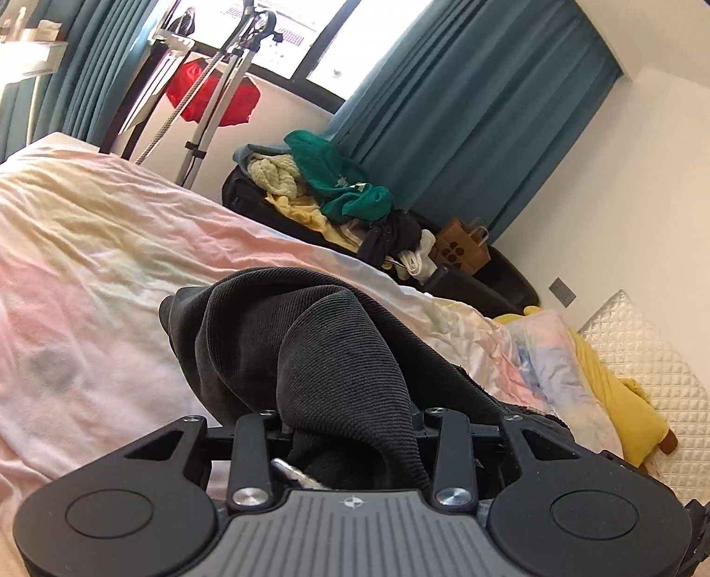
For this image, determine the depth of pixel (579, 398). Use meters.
about 0.932m
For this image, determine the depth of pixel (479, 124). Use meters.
about 1.743m
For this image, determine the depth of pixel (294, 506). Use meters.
about 0.055m
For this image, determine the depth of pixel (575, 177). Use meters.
about 1.790m
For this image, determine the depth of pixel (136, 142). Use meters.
about 1.091m
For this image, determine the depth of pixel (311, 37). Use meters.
about 1.509m
